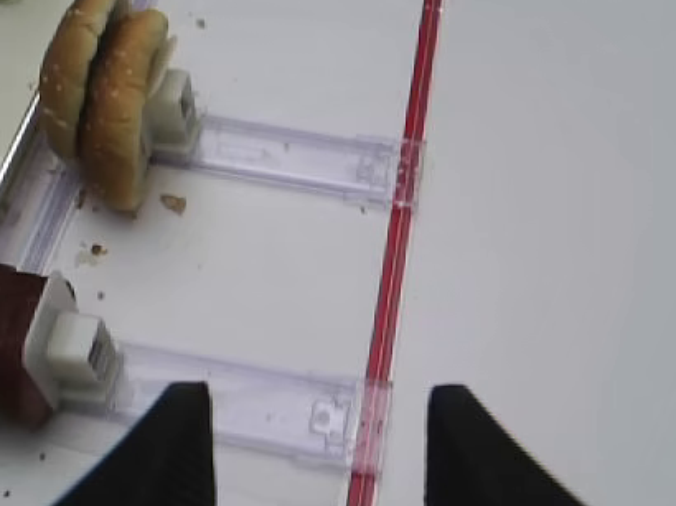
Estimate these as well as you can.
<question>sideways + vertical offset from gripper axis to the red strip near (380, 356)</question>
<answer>27 mm to the right, then 111 mm down</answer>
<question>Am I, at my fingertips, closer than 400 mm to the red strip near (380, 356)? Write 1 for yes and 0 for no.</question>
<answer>1</answer>
